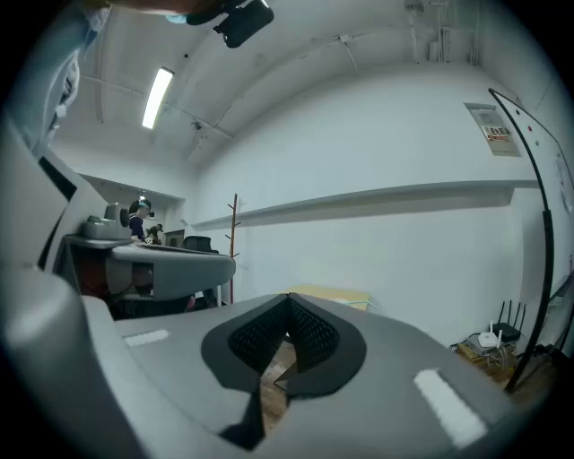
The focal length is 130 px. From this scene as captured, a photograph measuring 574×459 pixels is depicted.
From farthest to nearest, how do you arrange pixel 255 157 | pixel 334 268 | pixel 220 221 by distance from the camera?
1. pixel 220 221
2. pixel 255 157
3. pixel 334 268

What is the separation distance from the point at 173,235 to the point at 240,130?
529.3cm

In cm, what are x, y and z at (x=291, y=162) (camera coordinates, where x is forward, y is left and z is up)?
(127.2, -2.5, 64.3)

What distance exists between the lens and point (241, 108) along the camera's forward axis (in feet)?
5.431

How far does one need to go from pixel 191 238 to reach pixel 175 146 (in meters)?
3.067

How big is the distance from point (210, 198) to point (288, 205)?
1.798m

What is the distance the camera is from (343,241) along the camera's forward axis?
41.00 inches

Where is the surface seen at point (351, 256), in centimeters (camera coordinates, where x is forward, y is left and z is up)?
(98.8, -48.8, -23.1)

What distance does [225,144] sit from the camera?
236.1cm

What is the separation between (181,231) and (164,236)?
3784 mm

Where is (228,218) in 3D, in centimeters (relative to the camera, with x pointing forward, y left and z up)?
(187.3, 87.7, 13.0)

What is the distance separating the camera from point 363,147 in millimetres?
875

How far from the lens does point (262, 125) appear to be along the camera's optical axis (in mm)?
1710

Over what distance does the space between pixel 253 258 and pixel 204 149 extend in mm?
2781

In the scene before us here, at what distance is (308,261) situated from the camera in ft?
3.904

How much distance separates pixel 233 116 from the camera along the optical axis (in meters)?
1.810

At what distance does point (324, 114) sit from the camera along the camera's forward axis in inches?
44.03

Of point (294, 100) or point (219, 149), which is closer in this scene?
point (294, 100)

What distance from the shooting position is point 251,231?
168.9cm

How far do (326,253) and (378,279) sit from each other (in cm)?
45.4

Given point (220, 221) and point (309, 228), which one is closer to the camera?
point (309, 228)

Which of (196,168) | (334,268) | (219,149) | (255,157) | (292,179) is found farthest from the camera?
(196,168)
